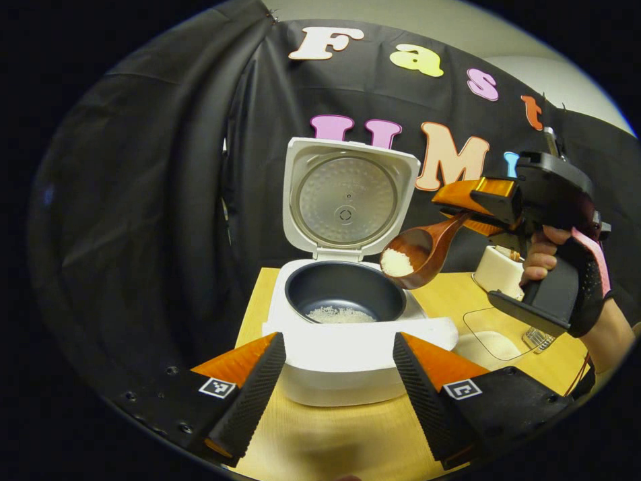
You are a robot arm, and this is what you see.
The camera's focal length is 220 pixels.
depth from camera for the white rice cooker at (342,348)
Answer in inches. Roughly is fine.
7 inches.

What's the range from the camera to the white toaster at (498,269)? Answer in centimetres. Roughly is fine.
53 centimetres.

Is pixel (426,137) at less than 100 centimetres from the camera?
Yes.

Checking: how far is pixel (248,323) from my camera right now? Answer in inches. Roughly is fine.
16 inches.

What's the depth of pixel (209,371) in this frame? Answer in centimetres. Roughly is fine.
8 centimetres.

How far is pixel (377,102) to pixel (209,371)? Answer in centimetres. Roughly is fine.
81 centimetres.

